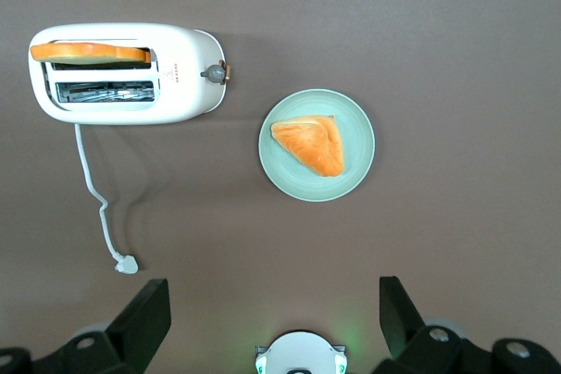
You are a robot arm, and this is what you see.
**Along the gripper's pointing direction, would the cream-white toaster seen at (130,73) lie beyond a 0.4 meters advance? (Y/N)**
N.

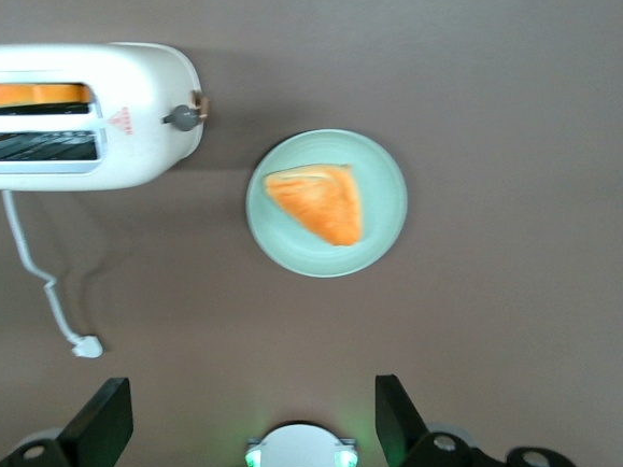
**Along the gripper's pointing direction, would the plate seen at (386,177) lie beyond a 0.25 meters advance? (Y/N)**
Y.

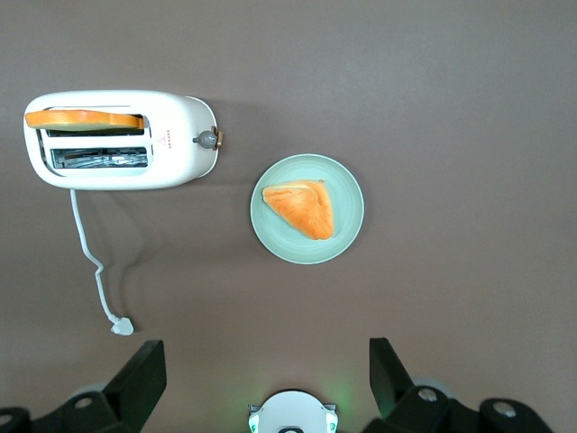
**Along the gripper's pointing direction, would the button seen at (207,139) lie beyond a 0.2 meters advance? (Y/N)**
Y.

